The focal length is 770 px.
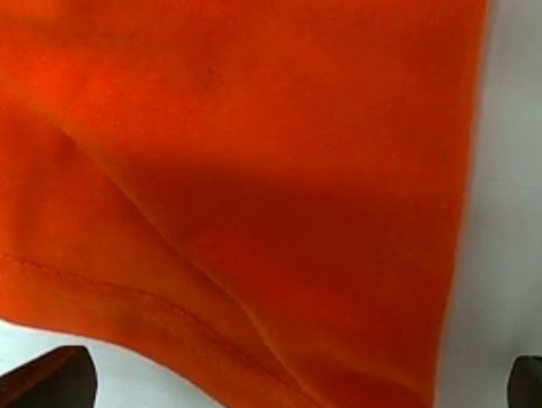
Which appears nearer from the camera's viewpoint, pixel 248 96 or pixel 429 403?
pixel 248 96

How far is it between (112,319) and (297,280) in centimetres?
4.3

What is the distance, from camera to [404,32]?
0.12m

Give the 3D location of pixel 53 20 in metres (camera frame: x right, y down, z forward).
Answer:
(-0.034, -0.028, 0.125)

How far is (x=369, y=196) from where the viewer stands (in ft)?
0.44

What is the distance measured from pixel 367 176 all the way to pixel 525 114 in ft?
0.09

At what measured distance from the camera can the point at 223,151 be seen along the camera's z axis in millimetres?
133

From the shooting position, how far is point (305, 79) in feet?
0.41

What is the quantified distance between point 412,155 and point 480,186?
0.043ft

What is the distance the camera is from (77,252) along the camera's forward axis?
0.481 feet

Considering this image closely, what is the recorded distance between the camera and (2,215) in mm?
143

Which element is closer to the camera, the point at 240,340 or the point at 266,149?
the point at 266,149

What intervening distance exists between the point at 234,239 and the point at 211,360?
3.4cm

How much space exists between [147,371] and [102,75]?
79mm

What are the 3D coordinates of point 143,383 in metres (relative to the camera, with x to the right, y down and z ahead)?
(-0.030, 0.043, 0.182)

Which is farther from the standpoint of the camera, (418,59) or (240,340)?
(240,340)

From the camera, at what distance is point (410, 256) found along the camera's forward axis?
0.449 feet

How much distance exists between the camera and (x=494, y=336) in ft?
0.48

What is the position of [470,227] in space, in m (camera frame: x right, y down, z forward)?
(0.035, 0.004, 0.134)

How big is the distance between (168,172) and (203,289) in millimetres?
26

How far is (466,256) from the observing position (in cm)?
13.7
